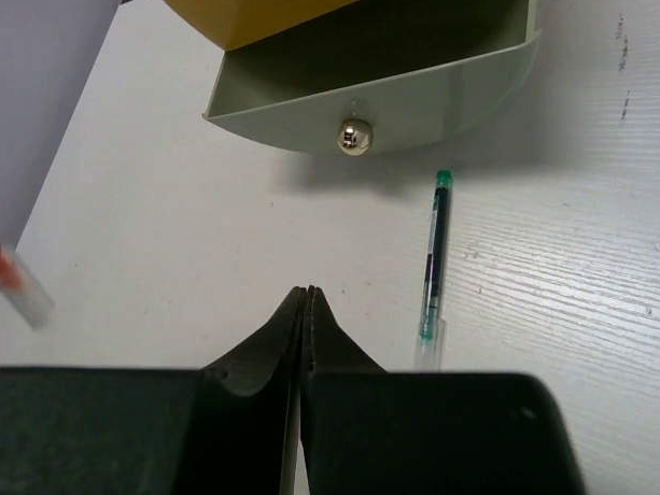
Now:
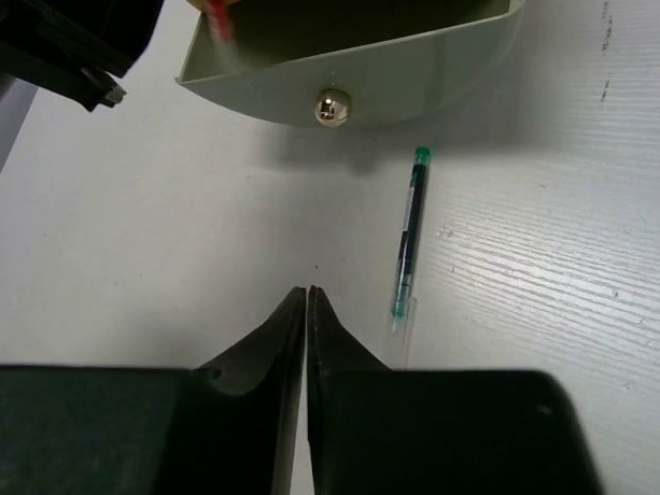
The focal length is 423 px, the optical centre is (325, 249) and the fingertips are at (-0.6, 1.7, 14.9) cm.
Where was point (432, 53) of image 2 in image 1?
[450, 81]
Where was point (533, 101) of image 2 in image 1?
[552, 122]
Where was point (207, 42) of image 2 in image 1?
[231, 79]
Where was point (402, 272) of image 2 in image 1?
[429, 295]
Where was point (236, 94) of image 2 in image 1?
[260, 126]
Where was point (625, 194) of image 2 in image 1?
[652, 211]
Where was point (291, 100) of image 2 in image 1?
[313, 131]
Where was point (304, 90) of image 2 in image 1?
[326, 121]
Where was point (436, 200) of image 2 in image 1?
[460, 222]
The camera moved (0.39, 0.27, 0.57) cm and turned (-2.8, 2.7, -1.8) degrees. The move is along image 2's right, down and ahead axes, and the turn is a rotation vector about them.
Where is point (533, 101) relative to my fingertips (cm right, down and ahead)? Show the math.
In image 1: (552, 122)
Lens distortion: small
Without the rotation = (552, 122) rotated by (2.8, -2.7, 1.8) degrees = (534, 109)
Shift in y = 109 − 101 = 8 px, too small to triangulate
Depth ≈ 25.0 cm
Right of the camera ≈ 12.4 cm
Down from the camera ≈ -8.9 cm
Offset = (right, down, depth) − fingertips = (12.4, -8.9, 25.0) − (-0.6, 1.7, 14.9) = (13.0, -10.6, 10.1) cm
If I closed now, would that point be between the fingertips? no
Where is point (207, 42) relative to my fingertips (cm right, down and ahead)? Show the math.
In image 1: (231, 79)
Lens distortion: small
Without the rotation = (231, 79) rotated by (2.8, -2.7, 1.8) degrees = (213, 49)
Shift in y = 49 − 42 = 7 px, too small to triangulate
Depth ≈ 29.5 cm
Right of the camera ≈ -8.3 cm
Down from the camera ≈ -14.6 cm
Offset = (right, down, depth) − fingertips = (-8.3, -14.6, 29.5) − (-0.6, 1.7, 14.9) = (-7.7, -16.3, 14.6) cm
If I closed now, would that point be between the fingertips? no
